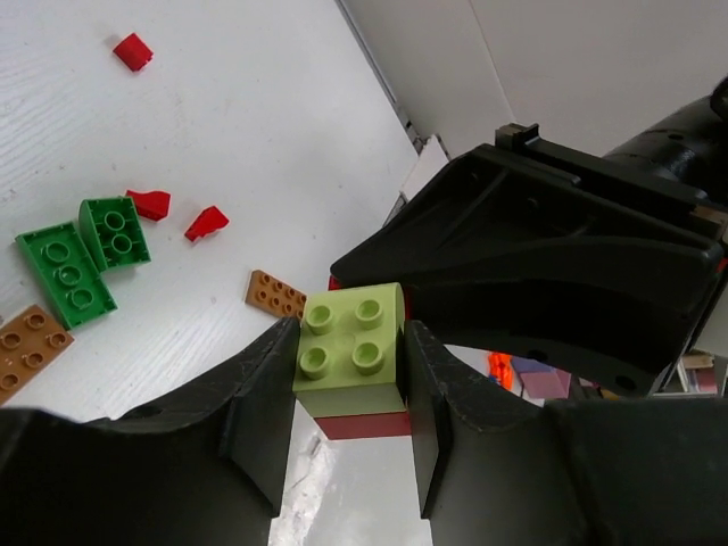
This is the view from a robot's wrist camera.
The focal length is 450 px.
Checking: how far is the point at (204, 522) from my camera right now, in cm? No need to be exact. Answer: 7 centimetres
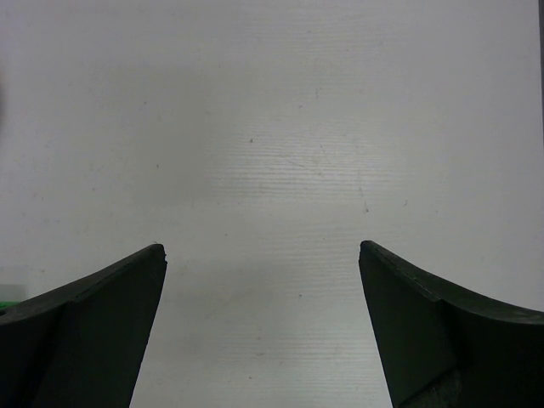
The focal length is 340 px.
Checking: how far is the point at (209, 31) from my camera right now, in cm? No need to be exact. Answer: 31 centimetres
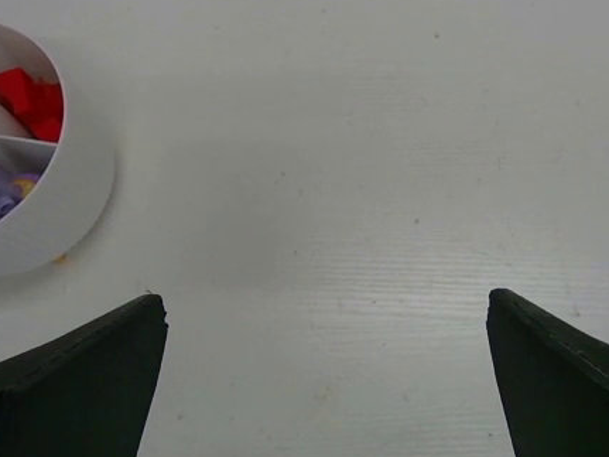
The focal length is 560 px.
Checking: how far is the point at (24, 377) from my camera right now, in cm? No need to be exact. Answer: 9 centimetres
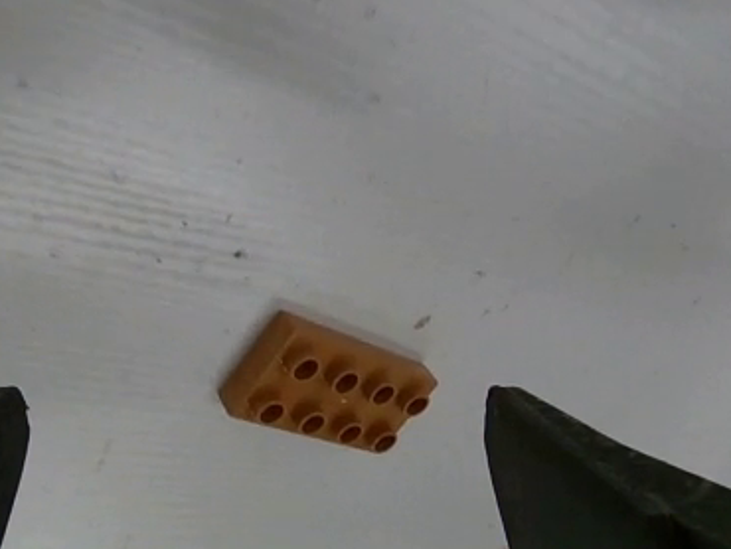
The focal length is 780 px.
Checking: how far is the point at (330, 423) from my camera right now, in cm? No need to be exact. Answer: 23 centimetres
